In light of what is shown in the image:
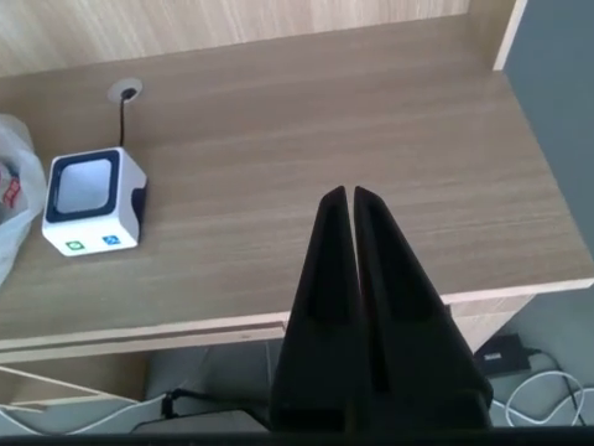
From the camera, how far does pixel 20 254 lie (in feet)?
1.722

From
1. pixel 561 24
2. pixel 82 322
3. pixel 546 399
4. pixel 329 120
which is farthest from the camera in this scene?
pixel 561 24

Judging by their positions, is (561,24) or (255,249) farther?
(561,24)

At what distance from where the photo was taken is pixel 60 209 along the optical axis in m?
0.482

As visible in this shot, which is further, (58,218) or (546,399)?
(546,399)

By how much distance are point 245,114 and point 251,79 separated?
0.073 m

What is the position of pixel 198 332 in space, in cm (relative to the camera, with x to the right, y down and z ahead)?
(-12.6, 14.2, 52.6)

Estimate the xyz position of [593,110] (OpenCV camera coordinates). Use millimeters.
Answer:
(1079, -408, 1406)

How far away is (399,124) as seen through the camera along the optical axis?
0.557m

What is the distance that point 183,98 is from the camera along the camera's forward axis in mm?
633

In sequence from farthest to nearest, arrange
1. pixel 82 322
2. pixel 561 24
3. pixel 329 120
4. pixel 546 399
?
1. pixel 561 24
2. pixel 546 399
3. pixel 329 120
4. pixel 82 322

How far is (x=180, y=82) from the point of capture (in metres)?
0.651

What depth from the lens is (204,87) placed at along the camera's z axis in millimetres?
640

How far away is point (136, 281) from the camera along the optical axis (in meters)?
0.488

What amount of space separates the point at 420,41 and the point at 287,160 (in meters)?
0.306

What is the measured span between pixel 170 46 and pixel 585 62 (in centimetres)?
161.6

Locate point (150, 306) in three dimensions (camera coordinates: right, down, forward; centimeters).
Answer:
(-16.8, 9.6, 47.1)

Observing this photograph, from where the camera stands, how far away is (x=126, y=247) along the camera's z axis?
510 mm

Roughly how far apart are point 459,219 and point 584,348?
2.726 feet

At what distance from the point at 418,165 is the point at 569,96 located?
1.325 m

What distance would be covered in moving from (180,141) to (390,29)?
0.387m

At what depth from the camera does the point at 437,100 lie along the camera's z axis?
0.570 metres

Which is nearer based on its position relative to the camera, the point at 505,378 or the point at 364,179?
the point at 364,179
